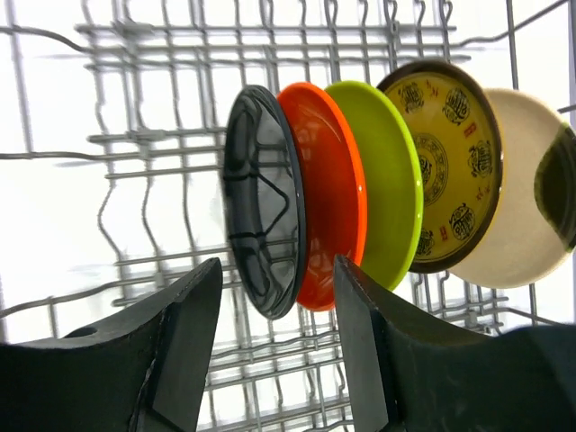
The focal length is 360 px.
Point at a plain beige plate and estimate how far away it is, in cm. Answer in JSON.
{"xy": [528, 238], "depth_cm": 24.7}
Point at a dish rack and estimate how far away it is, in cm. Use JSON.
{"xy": [158, 69], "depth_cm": 28.6}
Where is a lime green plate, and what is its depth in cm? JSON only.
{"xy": [389, 155], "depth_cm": 19.5}
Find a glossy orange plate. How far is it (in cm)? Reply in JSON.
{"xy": [330, 164], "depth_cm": 19.5}
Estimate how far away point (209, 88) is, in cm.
29.5
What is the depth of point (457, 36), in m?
0.344
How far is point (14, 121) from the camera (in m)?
0.266
